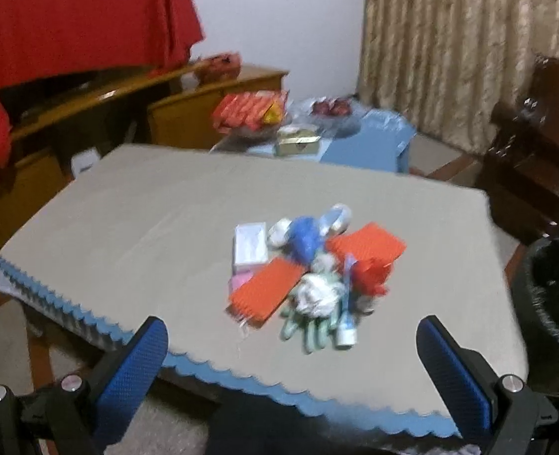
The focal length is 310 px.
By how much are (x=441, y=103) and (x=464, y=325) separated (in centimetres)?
229.5

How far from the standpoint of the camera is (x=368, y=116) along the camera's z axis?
1.160 metres

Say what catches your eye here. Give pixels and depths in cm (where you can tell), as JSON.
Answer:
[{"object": "red cloth", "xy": [67, 29]}, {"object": "low table", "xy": [142, 209], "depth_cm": 72.1}]

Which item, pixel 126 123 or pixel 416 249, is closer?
pixel 416 249

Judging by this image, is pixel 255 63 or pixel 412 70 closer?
pixel 255 63

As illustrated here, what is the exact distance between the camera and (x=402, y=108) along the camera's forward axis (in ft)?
7.892

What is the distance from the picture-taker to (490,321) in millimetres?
412

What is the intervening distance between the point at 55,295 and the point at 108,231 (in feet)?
0.679

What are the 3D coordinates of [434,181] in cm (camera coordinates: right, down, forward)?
(42.0, -12.8, 75.3)

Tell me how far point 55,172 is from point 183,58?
0.789 metres

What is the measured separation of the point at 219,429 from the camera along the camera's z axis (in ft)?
1.032

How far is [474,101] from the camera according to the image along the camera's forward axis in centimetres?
186.9

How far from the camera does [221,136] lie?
1559mm

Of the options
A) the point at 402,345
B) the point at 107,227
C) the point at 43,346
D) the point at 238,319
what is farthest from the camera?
the point at 43,346

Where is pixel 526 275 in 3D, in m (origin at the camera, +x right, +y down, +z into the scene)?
(0.477, 0.090, 0.444)

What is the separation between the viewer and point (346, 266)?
439 millimetres

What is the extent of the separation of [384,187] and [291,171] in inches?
9.76

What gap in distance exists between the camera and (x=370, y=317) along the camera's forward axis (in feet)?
1.482
